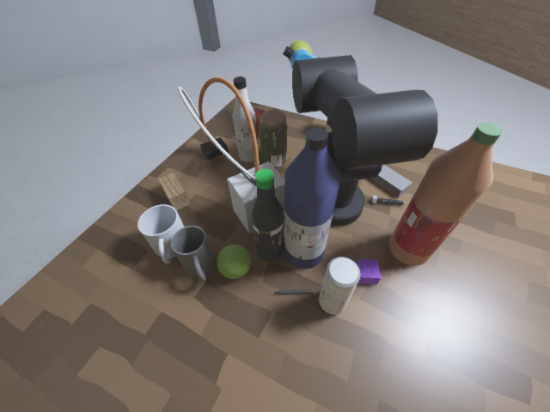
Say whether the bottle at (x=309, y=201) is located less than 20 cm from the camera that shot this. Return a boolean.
False
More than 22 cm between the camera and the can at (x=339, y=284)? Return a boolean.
True
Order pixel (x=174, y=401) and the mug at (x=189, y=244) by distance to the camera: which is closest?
Pixel (x=174, y=401)
